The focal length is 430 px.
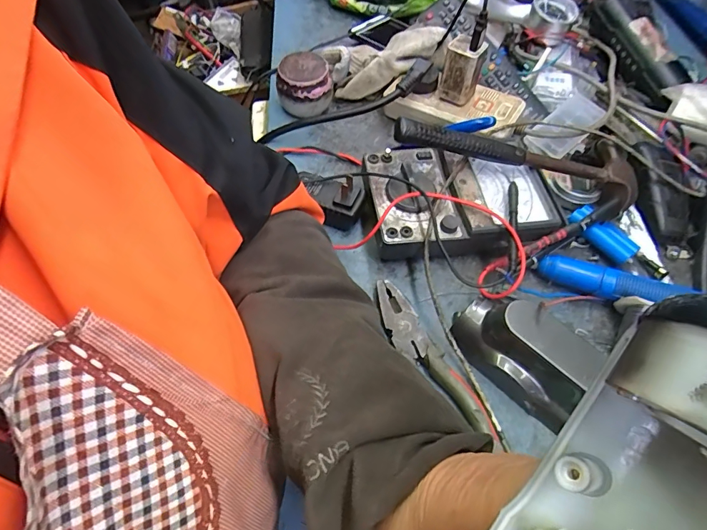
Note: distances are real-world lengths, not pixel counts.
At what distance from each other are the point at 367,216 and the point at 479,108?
0.178 metres

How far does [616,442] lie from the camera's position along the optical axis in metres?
0.134

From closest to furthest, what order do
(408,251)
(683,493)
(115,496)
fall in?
1. (683,493)
2. (115,496)
3. (408,251)

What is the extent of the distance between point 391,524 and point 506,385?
17.8cm

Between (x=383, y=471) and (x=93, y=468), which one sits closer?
(x=93, y=468)

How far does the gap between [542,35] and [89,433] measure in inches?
24.37

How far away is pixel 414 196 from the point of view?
38.1cm

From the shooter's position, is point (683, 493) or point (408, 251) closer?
point (683, 493)

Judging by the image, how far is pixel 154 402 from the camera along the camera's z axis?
0.156 m

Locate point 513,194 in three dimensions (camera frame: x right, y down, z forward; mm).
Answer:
(146, -64, 388)

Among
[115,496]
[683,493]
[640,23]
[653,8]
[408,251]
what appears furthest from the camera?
[653,8]

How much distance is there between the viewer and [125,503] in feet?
0.485

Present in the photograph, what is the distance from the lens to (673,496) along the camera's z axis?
126 millimetres

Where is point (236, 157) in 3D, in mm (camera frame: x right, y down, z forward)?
(-73, -68, 269)

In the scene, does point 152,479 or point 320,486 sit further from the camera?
point 320,486

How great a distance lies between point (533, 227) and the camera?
0.385 metres

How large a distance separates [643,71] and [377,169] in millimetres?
379

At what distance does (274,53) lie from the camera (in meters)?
0.576

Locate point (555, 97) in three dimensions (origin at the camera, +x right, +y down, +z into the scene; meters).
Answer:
(0.239, -0.199, 0.501)

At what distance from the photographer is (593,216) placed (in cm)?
39.8

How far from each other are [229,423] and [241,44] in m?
0.748

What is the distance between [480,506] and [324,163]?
1.250 feet

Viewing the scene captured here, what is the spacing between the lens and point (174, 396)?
0.531 feet
